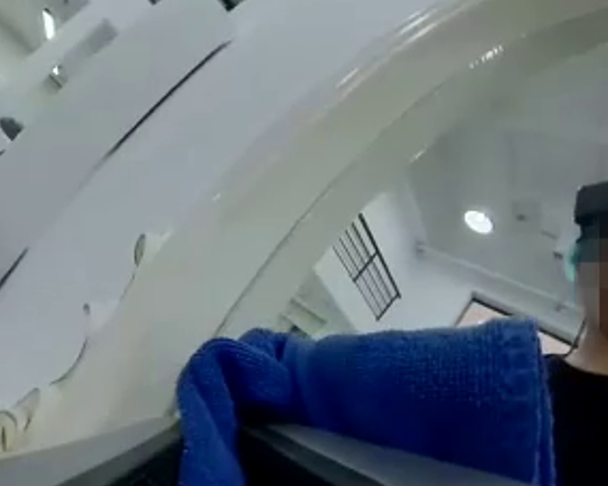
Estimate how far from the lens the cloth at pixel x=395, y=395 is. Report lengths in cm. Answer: 9.0 centimeters
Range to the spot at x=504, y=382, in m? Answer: 0.075 meters
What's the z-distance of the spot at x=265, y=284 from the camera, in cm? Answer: 17.5 centimeters
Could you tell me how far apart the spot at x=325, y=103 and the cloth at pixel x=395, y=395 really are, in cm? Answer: 15.9 centimeters
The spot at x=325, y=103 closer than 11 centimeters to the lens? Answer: no
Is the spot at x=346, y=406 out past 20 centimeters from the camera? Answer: no
